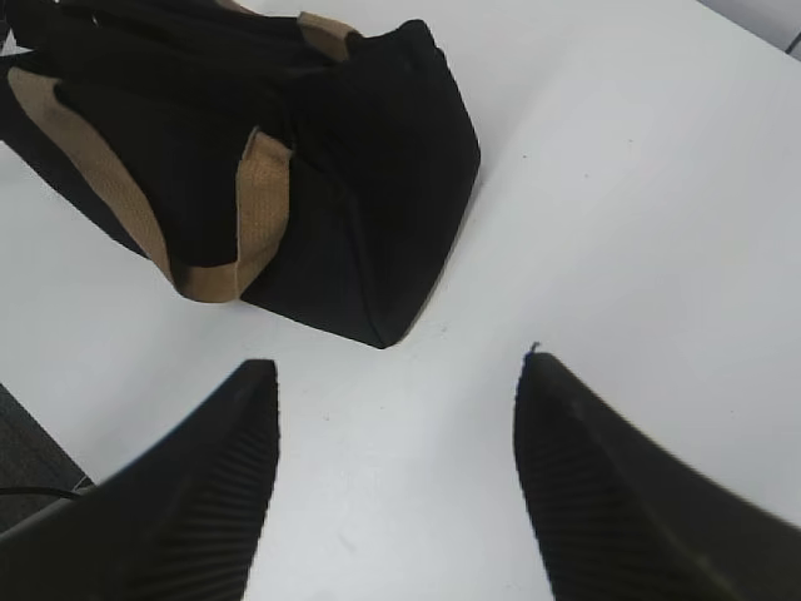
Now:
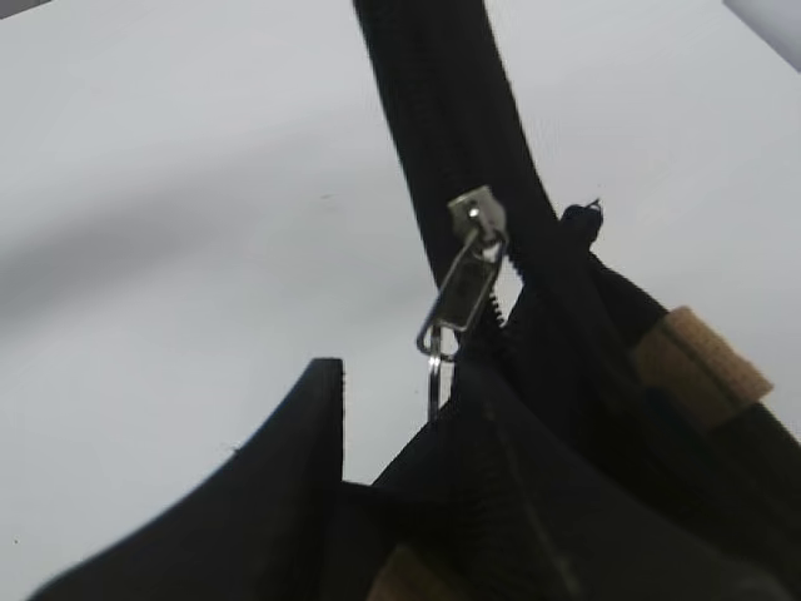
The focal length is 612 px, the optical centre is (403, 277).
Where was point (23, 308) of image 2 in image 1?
out of view
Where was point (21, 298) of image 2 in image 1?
out of view
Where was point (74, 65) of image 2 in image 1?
out of view
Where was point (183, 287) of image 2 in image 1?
out of view
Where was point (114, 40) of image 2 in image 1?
out of view
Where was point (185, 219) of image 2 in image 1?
out of view
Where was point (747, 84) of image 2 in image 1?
out of view
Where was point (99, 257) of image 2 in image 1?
out of view
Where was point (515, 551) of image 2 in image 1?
on the gripper
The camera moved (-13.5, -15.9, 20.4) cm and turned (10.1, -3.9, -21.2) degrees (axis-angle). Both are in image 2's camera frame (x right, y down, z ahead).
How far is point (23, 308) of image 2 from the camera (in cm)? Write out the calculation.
Match in image 1: out of view, so can't triangulate
Depth ≈ 36.1 cm
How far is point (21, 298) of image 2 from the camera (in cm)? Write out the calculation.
Match in image 1: out of view, so can't triangulate
Depth ≈ 36.4 cm
